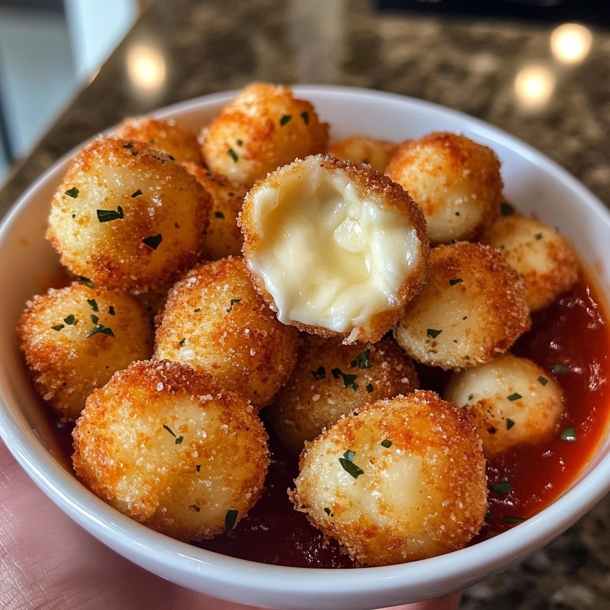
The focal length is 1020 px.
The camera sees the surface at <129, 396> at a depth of 18.9 centimeters.
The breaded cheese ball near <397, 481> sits 18.4 centimeters from the camera.
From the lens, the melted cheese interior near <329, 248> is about 19.6 centimeters away.
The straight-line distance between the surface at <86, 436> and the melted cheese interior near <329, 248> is 5.8 centimeters.
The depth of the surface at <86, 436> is 19.1 centimeters.
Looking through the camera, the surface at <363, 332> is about 19.3 centimeters away.
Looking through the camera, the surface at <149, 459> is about 18.4 centimeters away.
